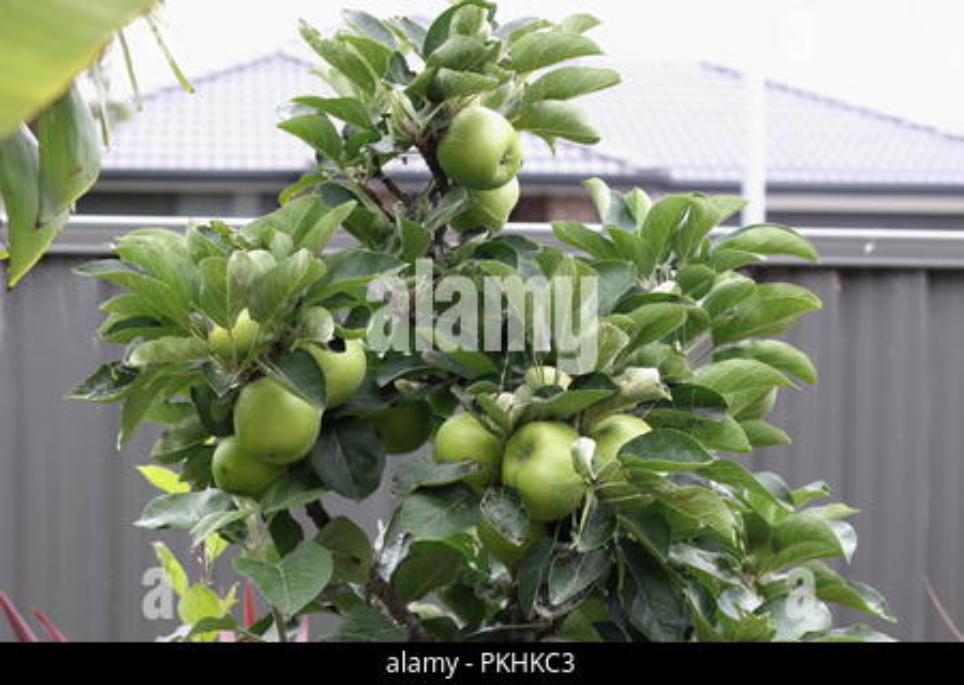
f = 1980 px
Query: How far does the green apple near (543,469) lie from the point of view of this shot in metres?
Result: I'd estimate 1.42 m.
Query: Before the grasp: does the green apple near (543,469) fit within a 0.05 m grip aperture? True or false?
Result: False
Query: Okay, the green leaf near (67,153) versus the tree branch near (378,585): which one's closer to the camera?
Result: It's the green leaf.
